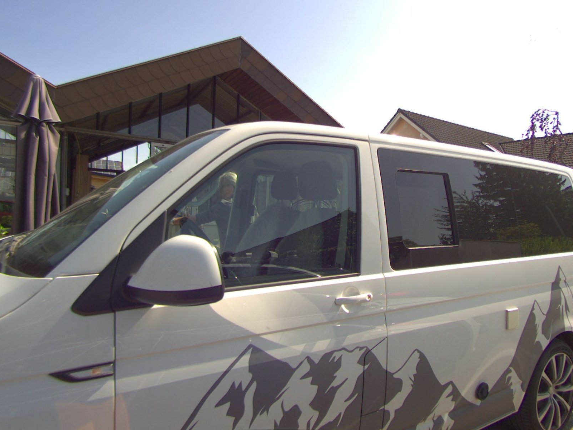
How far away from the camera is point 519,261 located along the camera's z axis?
7.28ft

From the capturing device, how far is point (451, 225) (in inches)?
74.8

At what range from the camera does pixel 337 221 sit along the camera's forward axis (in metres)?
1.62

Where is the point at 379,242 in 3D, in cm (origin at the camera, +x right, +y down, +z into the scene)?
(43, 12, 165)

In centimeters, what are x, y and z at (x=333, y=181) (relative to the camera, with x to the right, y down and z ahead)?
(22, -15, 168)

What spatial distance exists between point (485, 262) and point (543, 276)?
605 millimetres

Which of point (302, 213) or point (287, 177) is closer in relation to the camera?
point (287, 177)

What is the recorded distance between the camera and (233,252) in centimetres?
286

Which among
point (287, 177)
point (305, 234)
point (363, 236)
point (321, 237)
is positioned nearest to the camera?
point (363, 236)

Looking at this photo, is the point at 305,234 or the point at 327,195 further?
the point at 305,234

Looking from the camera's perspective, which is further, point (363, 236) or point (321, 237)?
point (321, 237)

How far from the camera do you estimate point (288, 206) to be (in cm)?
165

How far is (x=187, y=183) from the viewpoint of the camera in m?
1.34

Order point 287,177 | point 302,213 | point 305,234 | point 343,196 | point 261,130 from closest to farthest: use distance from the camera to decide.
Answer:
point 261,130 < point 287,177 < point 343,196 < point 305,234 < point 302,213

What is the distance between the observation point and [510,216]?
7.43 ft

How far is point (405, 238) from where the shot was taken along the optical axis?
5.86 ft

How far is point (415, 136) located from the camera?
6.51ft

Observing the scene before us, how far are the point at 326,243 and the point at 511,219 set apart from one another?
4.21 feet

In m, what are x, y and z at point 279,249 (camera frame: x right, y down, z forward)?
(-0.04, 0.19, 2.04)

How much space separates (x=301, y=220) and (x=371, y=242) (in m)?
0.51

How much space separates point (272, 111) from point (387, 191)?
0.67 m

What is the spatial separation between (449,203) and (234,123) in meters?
1.29

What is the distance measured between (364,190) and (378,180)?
0.77 ft
